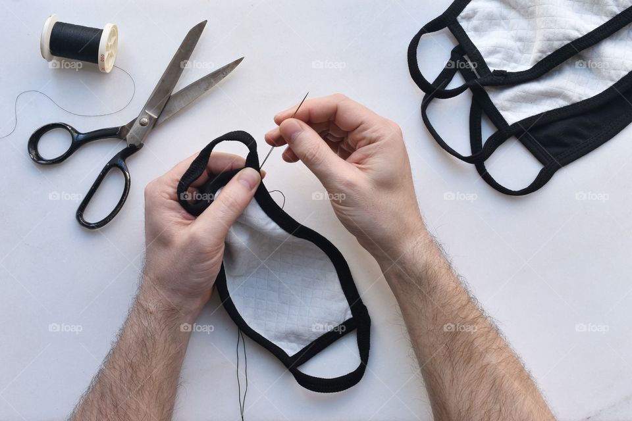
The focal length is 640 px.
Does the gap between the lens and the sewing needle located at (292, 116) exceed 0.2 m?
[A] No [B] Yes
B
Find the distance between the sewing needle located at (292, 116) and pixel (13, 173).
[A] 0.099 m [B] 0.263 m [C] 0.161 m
B
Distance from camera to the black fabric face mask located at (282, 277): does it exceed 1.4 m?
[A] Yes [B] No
B
